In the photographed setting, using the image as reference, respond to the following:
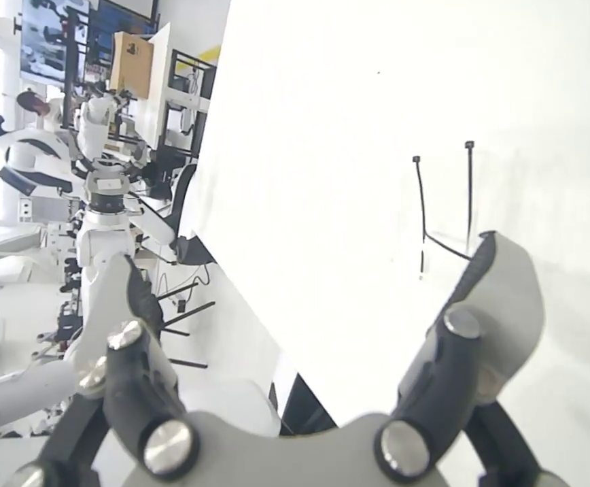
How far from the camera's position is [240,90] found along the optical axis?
0.60 meters

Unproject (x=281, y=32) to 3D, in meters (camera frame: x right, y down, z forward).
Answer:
(-0.017, -0.341, 0.483)

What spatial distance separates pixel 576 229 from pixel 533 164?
1.95 inches

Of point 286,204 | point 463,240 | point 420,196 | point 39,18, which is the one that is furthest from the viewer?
point 39,18

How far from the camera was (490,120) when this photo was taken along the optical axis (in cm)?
22.4

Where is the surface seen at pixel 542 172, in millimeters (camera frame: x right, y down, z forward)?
(163, -47, 196)

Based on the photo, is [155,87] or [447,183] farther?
[155,87]

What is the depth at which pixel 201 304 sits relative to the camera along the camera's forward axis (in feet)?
8.79

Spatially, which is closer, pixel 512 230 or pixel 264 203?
pixel 512 230

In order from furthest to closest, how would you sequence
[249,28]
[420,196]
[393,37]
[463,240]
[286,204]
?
[249,28] → [286,204] → [393,37] → [420,196] → [463,240]

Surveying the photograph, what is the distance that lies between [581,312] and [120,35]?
2159 millimetres

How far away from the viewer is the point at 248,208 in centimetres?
54.3

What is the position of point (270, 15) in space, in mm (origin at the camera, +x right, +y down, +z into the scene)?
(-39, -395, 520)

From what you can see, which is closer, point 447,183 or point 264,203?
point 447,183

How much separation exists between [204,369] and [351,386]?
2.57 metres

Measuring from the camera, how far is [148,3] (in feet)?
15.56

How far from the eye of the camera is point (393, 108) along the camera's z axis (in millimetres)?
297

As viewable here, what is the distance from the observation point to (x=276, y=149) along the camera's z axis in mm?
474

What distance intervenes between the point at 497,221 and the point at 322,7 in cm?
36.7

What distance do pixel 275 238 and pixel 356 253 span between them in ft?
0.55

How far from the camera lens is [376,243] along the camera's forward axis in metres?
0.30

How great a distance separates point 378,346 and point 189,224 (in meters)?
1.89

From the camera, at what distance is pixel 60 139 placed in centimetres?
166.5
